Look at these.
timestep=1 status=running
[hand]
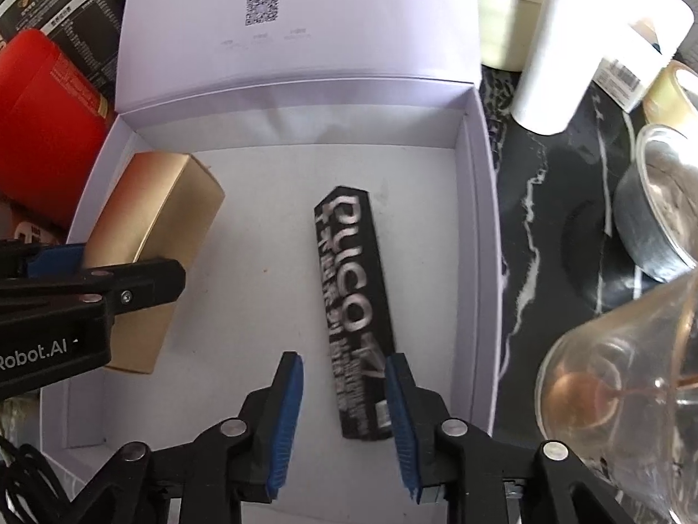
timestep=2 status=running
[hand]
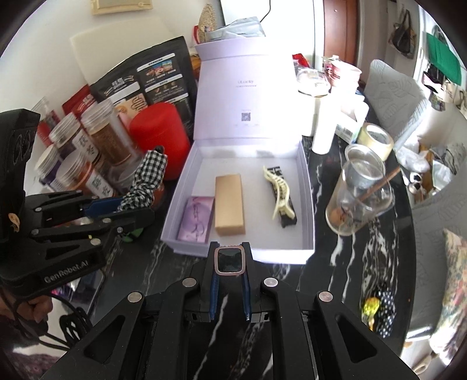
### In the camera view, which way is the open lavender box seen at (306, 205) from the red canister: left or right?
right

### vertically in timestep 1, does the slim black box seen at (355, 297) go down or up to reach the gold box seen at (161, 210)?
up

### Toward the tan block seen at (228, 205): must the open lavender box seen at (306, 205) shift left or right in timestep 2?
left

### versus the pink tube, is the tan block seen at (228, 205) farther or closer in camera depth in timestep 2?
farther

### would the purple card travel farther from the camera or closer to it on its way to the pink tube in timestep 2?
closer

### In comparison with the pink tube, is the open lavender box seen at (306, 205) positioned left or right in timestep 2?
right

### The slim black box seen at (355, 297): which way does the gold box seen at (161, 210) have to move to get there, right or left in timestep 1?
right

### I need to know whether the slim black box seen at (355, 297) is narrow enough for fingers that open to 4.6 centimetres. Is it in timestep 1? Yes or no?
yes

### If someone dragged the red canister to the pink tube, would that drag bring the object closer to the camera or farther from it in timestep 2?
closer

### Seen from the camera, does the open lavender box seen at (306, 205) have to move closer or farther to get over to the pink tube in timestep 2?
closer

